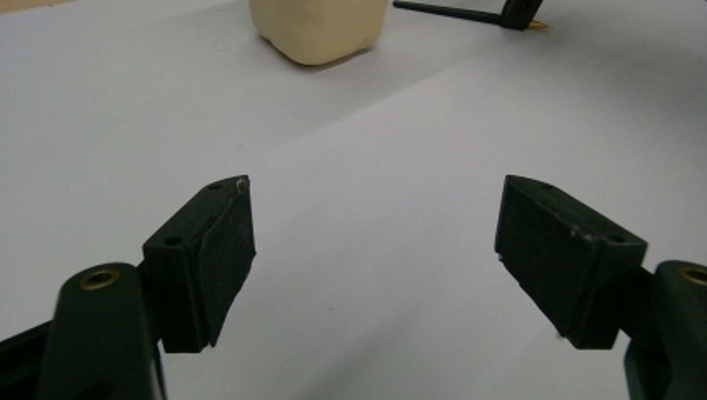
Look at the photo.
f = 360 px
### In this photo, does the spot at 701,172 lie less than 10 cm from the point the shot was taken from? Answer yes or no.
no

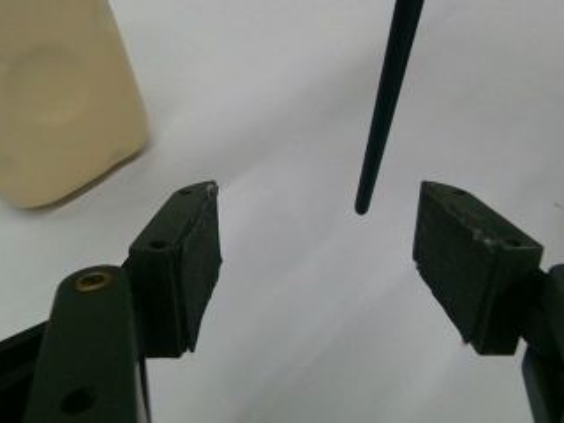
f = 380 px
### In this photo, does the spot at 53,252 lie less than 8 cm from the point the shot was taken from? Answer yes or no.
no

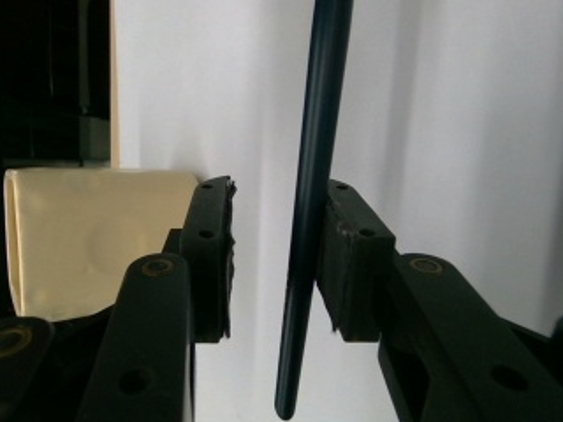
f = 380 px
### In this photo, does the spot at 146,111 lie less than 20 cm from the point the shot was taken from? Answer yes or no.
no

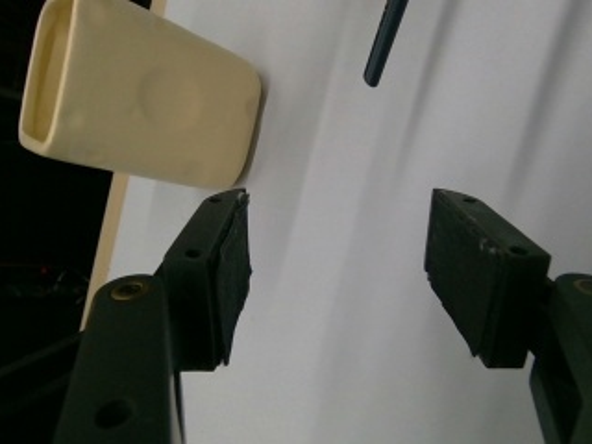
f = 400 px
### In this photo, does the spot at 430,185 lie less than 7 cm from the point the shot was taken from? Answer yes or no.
no

